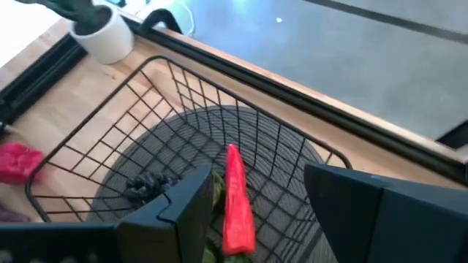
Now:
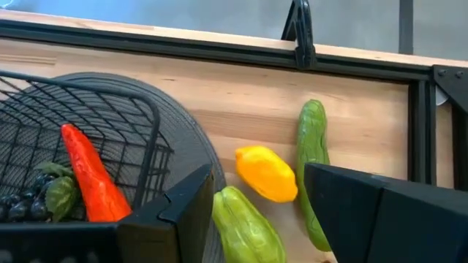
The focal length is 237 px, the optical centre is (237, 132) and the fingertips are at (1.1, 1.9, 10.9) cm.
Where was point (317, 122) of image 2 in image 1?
out of view
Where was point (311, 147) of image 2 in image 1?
out of view
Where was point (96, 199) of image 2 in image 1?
[237, 217]
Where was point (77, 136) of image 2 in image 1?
[238, 157]
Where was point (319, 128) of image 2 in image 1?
out of view
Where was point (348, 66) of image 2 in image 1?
out of view
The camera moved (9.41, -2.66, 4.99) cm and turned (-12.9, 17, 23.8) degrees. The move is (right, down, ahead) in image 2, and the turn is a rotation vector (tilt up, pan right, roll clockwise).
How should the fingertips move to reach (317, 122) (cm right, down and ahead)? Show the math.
In image 1: out of view, so can't triangulate
Depth by eye ≈ 27.0 cm
Right of the camera = (x − centre x) × depth ÷ focal length = (317 − 237) × 27.0 ÷ 237 = 9.1 cm
Down from the camera = (y − centre y) × depth ÷ focal length = (122 − 132) × 27.0 ÷ 237 = -1.1 cm
Offset = (right, down, depth) − fingertips = (9.1, -1.1, 27.0) − (1.1, 1.9, 10.9) = (8.0, -3.0, 16.1) cm
Between the fingers? no
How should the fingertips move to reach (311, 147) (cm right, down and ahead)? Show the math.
In image 1: out of view, so can't triangulate
Depth by eye ≈ 26.4 cm
Right of the camera = (x − centre x) × depth ÷ focal length = (311 − 237) × 26.4 ÷ 237 = 8.2 cm
Down from the camera = (y − centre y) × depth ÷ focal length = (147 − 132) × 26.4 ÷ 237 = 1.7 cm
Offset = (right, down, depth) − fingertips = (8.2, 1.7, 26.4) − (1.1, 1.9, 10.9) = (7.1, -0.2, 15.5) cm
Between the fingers? no
